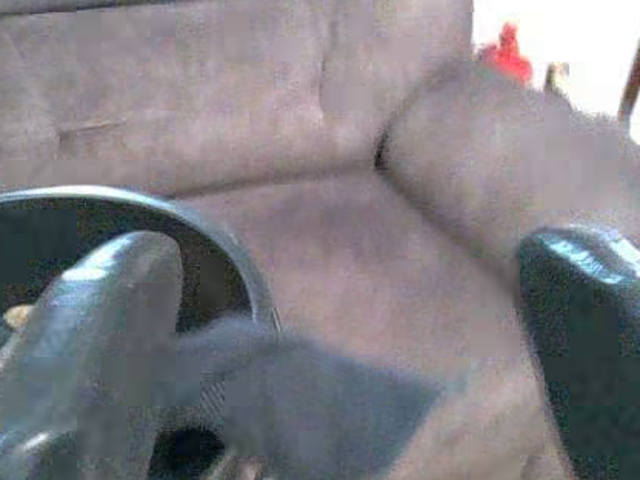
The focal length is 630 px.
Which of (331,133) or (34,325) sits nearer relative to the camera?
(34,325)

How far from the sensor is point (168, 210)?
0.391 metres

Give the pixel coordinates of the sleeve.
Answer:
(299, 399)

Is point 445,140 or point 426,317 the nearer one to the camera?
point 426,317

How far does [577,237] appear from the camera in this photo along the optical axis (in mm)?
91

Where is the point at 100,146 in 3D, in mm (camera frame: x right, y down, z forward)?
(-338, -143, 957)

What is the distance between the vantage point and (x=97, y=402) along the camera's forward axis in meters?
0.060

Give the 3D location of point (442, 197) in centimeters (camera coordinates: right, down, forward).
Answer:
(18.1, -6.2, 95.4)

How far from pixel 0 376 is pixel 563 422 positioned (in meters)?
0.074

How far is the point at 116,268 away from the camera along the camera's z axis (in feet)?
0.264

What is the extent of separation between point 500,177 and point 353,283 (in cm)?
26.2

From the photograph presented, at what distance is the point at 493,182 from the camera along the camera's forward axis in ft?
2.922

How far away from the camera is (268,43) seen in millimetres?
1016

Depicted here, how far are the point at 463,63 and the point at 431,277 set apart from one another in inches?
19.74

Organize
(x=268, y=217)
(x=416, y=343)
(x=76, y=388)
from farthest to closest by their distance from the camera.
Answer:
(x=268, y=217) > (x=416, y=343) > (x=76, y=388)

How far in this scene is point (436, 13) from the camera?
3.626ft

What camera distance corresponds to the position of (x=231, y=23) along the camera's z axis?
3.278 ft

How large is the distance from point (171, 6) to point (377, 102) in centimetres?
36.8
